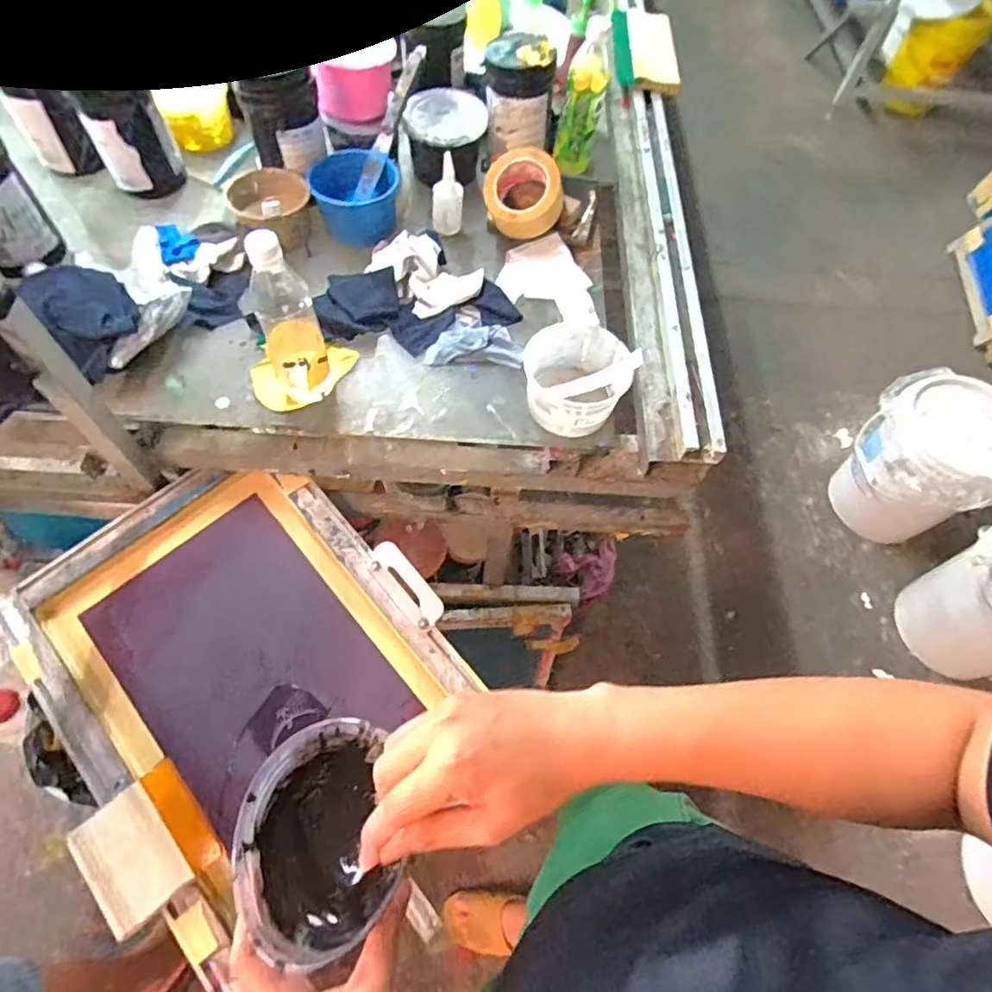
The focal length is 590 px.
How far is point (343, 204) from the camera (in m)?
0.832
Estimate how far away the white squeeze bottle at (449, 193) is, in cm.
87.5
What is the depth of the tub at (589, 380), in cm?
72.9
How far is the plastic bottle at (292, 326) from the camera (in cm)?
66.3
